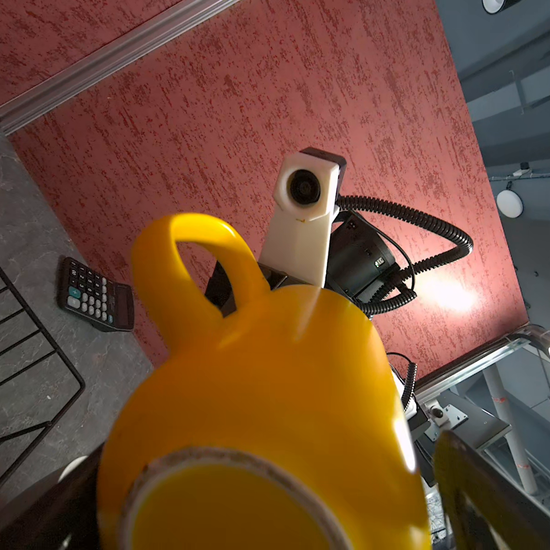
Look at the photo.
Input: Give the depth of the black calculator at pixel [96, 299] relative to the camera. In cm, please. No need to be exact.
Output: ~60 cm
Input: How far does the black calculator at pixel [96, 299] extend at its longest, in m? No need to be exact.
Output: ~0.15 m
